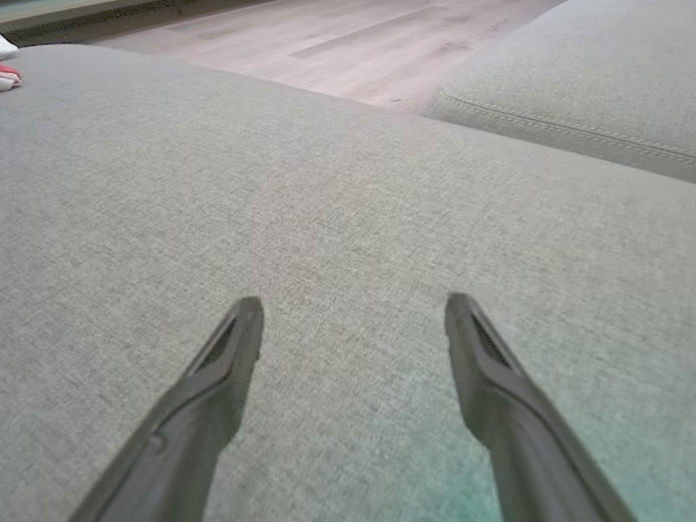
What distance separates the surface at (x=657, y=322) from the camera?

5.6 in

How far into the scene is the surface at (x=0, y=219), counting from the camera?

7.4 in

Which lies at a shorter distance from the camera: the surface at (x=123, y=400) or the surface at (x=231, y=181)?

the surface at (x=123, y=400)

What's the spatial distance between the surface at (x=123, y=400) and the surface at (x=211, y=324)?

1.3 in

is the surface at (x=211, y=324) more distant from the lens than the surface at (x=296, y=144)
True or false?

false

